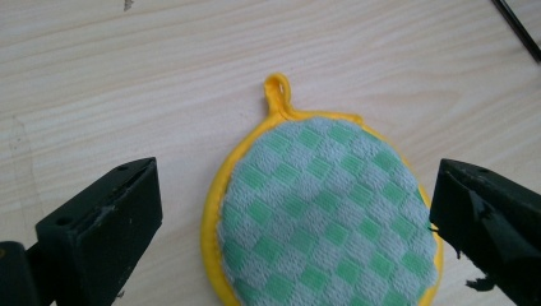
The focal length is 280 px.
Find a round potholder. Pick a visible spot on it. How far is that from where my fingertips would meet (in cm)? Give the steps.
Where the fingertips would meet: at (294, 171), depth ~ 11.4 cm
Round potholder: at (326, 216), depth ~ 13.2 cm
Forward = object depth - fingertip depth = 13.2 - 11.4 = 1.8 cm
Right of the fingertips ~ 1.7 cm
Down from the fingertips ~ 2.2 cm
Distance = sqrt(forward**2 + right**2 + down**2) = sqrt(1.8**2 + 1.7**2 + 2.2**2) = 3.3 cm
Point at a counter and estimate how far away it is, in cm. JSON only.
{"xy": [128, 82], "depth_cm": 17.6}
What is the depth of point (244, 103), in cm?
17.7
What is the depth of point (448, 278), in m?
0.156
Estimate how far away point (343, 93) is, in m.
0.184
